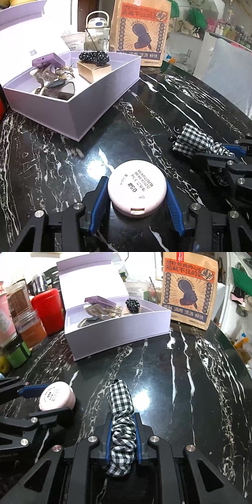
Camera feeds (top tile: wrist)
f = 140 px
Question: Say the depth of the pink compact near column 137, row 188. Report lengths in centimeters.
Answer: 10

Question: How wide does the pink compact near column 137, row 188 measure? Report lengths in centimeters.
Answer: 5

